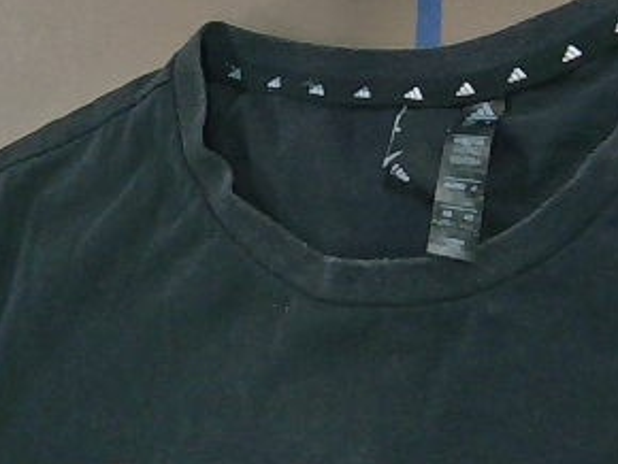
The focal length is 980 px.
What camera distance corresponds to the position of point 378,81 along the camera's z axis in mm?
359

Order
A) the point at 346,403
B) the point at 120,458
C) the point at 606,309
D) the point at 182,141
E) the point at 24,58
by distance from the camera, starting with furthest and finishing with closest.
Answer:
the point at 24,58
the point at 182,141
the point at 120,458
the point at 346,403
the point at 606,309

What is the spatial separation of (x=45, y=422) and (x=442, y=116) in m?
0.188

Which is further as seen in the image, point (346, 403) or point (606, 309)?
point (346, 403)

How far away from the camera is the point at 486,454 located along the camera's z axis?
0.305 metres

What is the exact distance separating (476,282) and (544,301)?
23 mm

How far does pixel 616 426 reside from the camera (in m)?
0.289

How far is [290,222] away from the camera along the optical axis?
359 millimetres

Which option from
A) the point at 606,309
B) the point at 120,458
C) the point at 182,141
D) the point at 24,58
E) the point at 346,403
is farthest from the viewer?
the point at 24,58

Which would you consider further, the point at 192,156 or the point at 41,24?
the point at 41,24

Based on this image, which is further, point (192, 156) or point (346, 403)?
point (192, 156)

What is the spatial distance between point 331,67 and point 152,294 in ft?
0.359

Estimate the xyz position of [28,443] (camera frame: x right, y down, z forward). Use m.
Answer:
(-0.105, 0.079, 0.383)

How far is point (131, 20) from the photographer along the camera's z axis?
43.4cm

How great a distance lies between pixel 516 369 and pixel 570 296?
0.028m

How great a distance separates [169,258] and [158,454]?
72mm

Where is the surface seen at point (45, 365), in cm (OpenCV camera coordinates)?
(-10.1, 5.1, 39.0)

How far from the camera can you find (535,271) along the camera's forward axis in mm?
312

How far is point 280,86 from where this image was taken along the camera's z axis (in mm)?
380

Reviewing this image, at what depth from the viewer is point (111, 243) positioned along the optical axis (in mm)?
394

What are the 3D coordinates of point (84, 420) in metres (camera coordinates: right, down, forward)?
(-0.083, 0.069, 0.375)

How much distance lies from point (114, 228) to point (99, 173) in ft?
0.091

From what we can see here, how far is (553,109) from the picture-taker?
12.83 inches
